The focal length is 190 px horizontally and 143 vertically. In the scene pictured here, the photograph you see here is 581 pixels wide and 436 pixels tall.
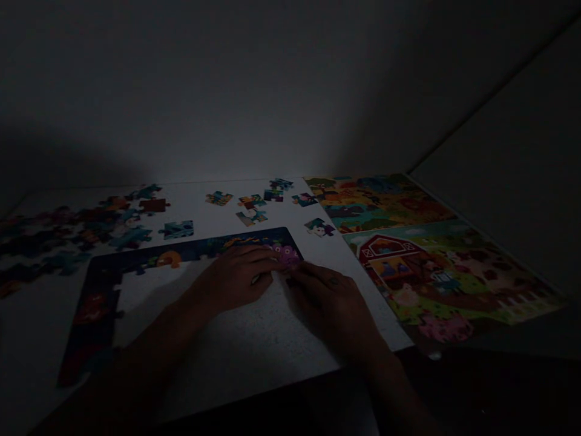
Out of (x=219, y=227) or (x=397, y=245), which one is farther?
(x=397, y=245)

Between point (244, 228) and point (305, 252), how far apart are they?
0.407 feet

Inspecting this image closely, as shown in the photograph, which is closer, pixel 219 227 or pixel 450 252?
pixel 219 227

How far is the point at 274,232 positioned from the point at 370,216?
0.729 ft

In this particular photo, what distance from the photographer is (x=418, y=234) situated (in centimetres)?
41.3

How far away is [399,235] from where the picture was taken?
15.82 inches

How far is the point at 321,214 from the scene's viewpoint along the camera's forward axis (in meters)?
0.406

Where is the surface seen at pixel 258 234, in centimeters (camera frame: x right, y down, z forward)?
(-5.9, 3.9, 34.2)

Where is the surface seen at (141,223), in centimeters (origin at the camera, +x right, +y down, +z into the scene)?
(-27.0, 1.2, 31.8)

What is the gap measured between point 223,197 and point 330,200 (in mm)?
241

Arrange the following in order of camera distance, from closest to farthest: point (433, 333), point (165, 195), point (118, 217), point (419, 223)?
point (433, 333)
point (118, 217)
point (165, 195)
point (419, 223)

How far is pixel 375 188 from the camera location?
515 mm

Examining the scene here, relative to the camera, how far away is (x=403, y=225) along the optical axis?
425 millimetres

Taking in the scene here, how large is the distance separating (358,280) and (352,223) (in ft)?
0.495

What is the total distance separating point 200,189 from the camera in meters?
0.404

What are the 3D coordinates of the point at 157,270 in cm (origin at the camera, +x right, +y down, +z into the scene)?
(-19.8, 10.5, 26.4)

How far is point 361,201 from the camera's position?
46.5cm

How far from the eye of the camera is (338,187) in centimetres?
49.0

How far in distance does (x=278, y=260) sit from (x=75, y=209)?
1.309 feet

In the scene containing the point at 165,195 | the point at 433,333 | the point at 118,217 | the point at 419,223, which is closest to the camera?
the point at 433,333

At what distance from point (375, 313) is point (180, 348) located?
0.255 m

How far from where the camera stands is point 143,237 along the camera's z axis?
299 millimetres
